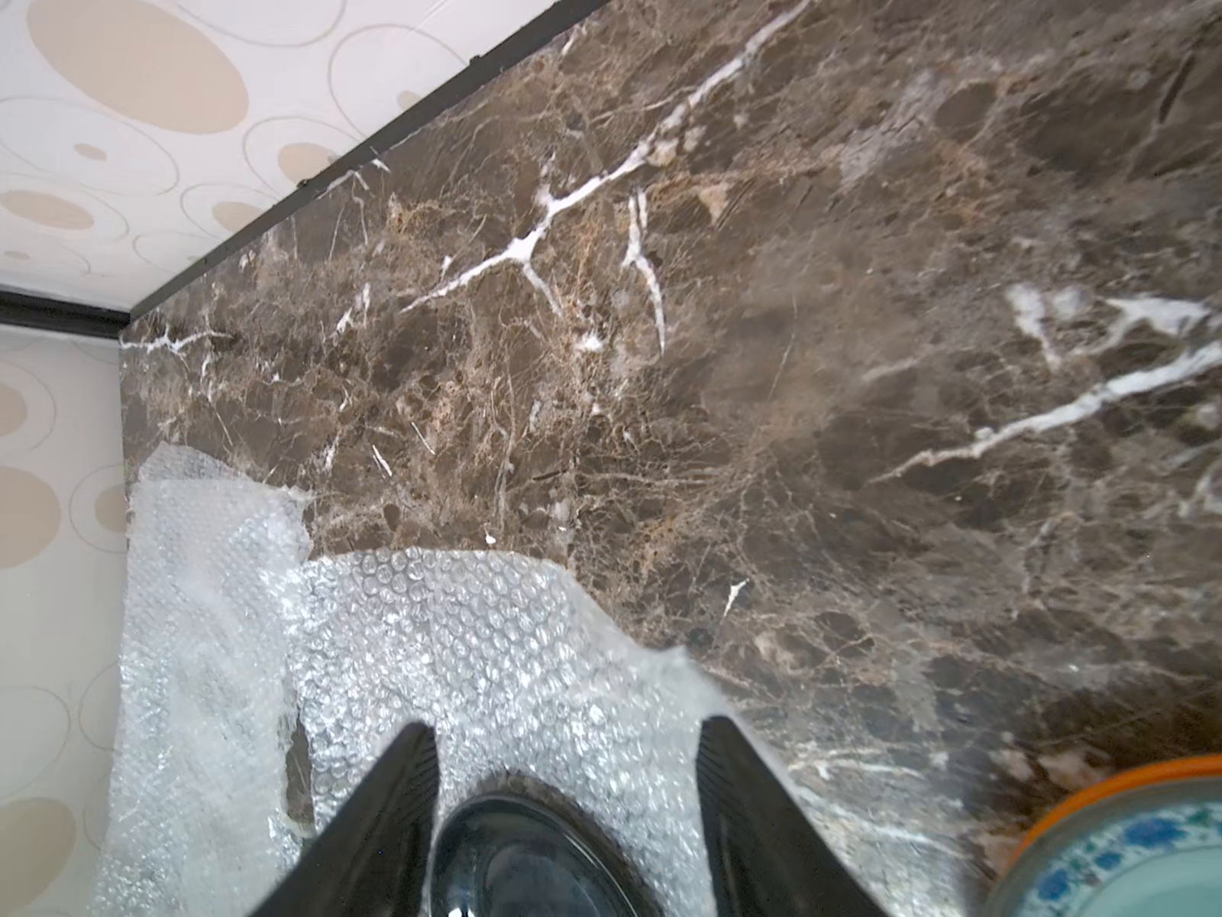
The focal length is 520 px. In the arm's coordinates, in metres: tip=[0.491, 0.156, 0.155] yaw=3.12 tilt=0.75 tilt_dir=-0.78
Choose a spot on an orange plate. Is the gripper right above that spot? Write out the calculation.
Orange plate: at (1126, 778)
Going straight down, the gripper lands at: (758, 595)
Offset right in the picture ≈ 0.102 m
Offset up in the picture ≈ -0.031 m
Picture right, in the arm's axes = (cos(yaw), sin(yaw)) = (cos(3.12), sin(3.12)) = (-1.000, 0.022)
Picture up, in the arm's axes = (-sin(yaw), cos(yaw)) = (-0.022, -1.000)
Move = offset right × picture right + offset up × picture up = 0.102 × (-1.000, 0.022) + (-0.031) × (-0.022, -1.000) = (-0.101, 0.033) m
Goal = tip + move = (0.491, 0.156) + (-0.101, 0.033) = (0.390, 0.189) m
Length of the move = √((-0.101)² + 0.033²) = 0.106 m
Lined up (within 0.02 m)? 0.106 ≥ 0.02, so no
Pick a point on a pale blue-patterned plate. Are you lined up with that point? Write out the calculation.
Pale blue-patterned plate: at (1161, 861)
Going straight down, the gripper lands at: (758, 595)
Offset right in the picture ≈ 0.109 m
Offset up in the picture ≈ -0.052 m
Picture right, in the arm's axes = (cos(yaw), sin(yaw)) = (cos(3.12), sin(3.12)) = (-1.000, 0.022)
Picture up, in the arm's axes = (-sin(yaw), cos(yaw)) = (-0.022, -1.000)
Move = offset right × picture right + offset up × picture up = 0.109 × (-1.000, 0.022) + (-0.052) × (-0.022, -1.000) = (-0.108, 0.054) m
Goal = tip + move = (0.491, 0.156) + (-0.108, 0.054) = (0.383, 0.210) m
Length of the move = √((-0.108)² + 0.054²) = 0.121 m
Lined up (within 0.02 m)? 0.121 ≥ 0.02, so no
